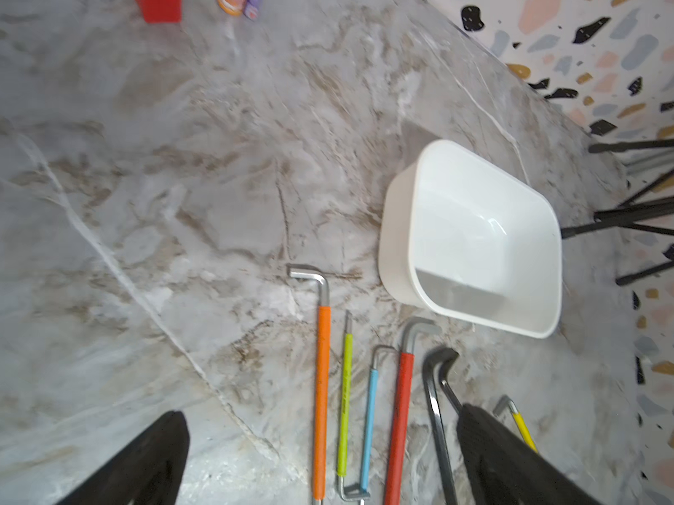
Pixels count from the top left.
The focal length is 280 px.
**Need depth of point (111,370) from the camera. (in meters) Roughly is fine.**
Roughly 0.19 m.

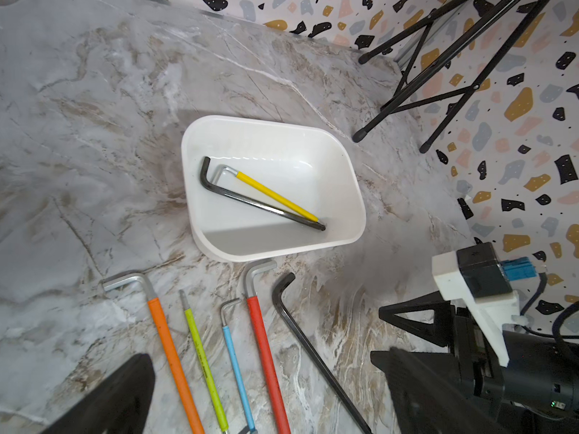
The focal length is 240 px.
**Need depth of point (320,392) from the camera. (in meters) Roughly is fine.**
Roughly 0.31 m.

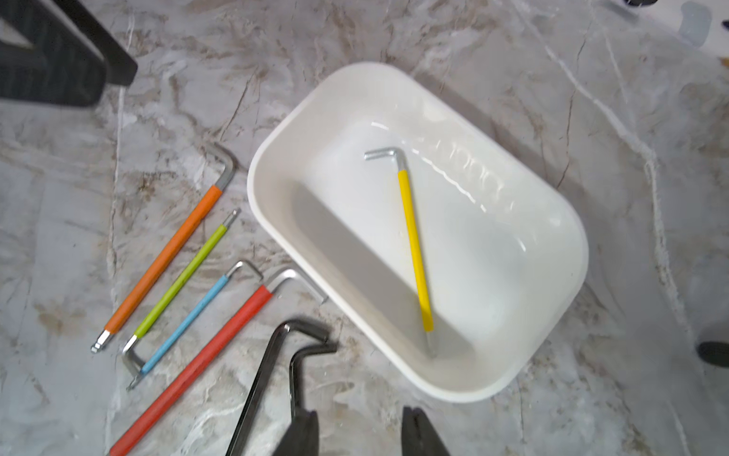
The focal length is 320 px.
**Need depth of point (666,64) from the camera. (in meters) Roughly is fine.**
Roughly 0.33 m.

